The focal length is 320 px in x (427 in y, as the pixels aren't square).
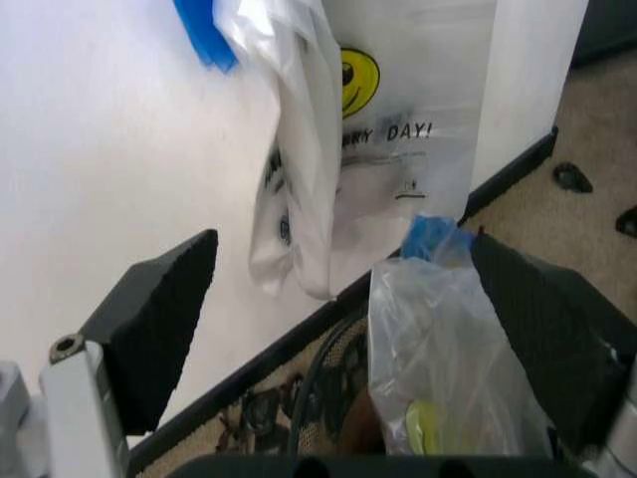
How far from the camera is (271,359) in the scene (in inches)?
22.69

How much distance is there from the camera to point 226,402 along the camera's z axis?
1.864 feet

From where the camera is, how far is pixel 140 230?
14.09 inches

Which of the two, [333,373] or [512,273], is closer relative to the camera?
[512,273]

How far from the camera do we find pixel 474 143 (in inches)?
14.39

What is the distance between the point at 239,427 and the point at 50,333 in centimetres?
30.1

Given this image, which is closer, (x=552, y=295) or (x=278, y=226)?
(x=552, y=295)

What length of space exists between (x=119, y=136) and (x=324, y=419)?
420 millimetres

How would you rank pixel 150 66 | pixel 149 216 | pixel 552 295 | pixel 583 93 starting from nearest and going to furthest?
pixel 552 295 → pixel 150 66 → pixel 149 216 → pixel 583 93

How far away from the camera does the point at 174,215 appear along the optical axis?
1.213ft

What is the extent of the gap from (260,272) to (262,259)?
0.55 inches

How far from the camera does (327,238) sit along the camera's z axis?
33.0cm

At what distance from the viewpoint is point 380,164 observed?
1.336ft

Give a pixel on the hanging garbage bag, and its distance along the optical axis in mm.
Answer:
[398, 120], 374 mm

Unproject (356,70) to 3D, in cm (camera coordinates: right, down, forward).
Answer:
(4.4, -13.6, 34.2)

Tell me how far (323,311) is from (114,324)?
526mm

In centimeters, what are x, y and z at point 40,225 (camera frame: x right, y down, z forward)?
(-26.4, -1.1, 30.9)

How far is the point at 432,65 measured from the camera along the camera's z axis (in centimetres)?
34.0
